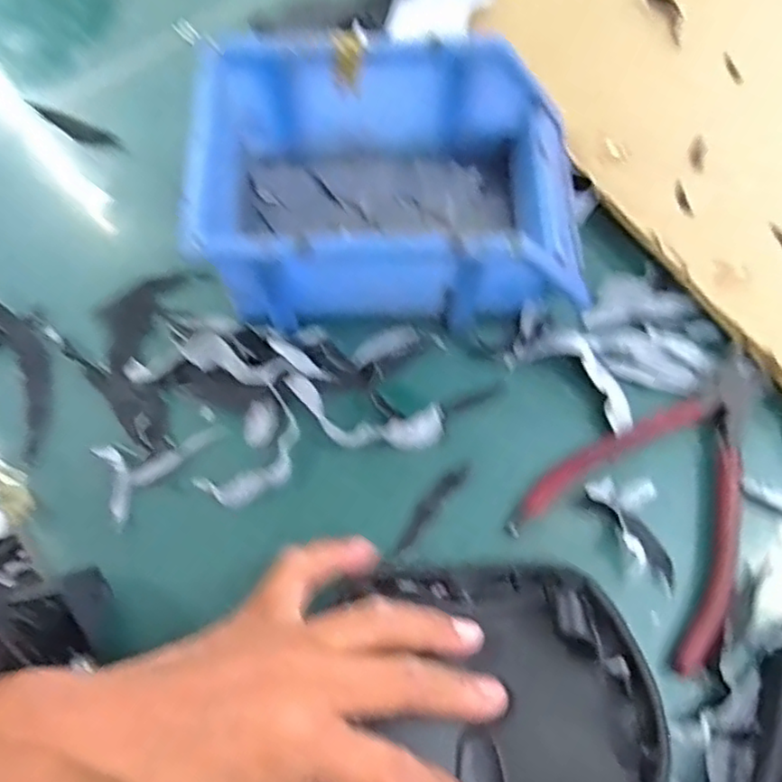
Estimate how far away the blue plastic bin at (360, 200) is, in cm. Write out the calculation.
Edges: (183, 181), (573, 184)
Actual size across the line of sight ≈ 18.9 cm
Apparent size = √((573 - 183)² + (184 - 181)²) = 390 px
Focal length ≈ 660 px
Distance = focal length · actual size / apparent size = 660 · 18.9 / 390 = 32.0 cm
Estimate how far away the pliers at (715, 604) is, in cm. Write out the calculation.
Edges: (738, 347), (680, 675)
Actual size across the line of sight ≈ 15.4 cm
Apparent size = √((738 - 680)² + (675 - 347)²) = 333 px
Distance = focal length · actual size / apparent size = 660 · 15.4 / 333 = 30.5 cm
